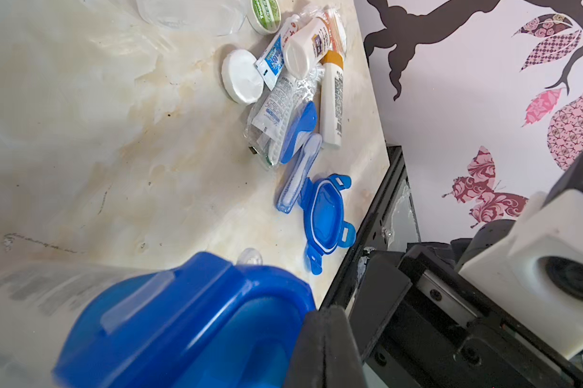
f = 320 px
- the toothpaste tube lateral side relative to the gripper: Left.
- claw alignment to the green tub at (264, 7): 2.2in left / 2.4in up.
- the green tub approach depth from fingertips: 11.3in.
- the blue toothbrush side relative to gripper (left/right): Left.
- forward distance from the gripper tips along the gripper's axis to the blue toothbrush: 9.2in.
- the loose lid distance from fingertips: 12.1in.
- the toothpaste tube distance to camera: 12.3in.
